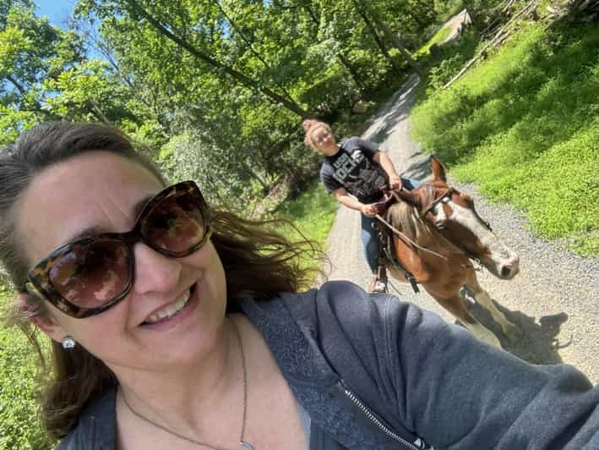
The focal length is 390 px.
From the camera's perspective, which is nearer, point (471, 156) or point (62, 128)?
point (62, 128)

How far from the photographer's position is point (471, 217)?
136 inches

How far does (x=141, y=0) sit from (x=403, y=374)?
1443 centimetres

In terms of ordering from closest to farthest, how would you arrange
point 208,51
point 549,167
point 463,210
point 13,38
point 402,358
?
point 402,358 < point 463,210 < point 549,167 < point 13,38 < point 208,51

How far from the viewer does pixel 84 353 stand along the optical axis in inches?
74.2

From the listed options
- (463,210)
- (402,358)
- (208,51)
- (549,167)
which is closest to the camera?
(402,358)

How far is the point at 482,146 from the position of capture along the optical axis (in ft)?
27.6

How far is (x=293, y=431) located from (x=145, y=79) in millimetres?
19206

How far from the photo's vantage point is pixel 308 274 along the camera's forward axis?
2.19m

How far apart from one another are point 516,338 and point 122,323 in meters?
4.10

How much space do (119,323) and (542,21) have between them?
44.8 ft

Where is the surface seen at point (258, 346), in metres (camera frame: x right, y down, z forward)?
(-0.17, 0.49, 1.58)

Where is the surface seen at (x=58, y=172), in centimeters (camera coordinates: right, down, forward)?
(-85, -18, 137)

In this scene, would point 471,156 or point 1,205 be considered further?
point 471,156

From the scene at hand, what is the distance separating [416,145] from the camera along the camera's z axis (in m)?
12.5

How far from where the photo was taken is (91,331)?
4.37ft

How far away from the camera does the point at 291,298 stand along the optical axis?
1.63 m

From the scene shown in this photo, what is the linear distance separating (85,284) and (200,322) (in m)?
0.41

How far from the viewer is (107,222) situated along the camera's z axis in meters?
1.34

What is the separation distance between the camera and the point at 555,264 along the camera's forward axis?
179 inches

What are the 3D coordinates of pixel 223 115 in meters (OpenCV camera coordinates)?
(-3.20, -4.60, 16.33)

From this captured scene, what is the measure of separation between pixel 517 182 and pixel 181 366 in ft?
21.2

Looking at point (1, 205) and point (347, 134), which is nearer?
point (1, 205)
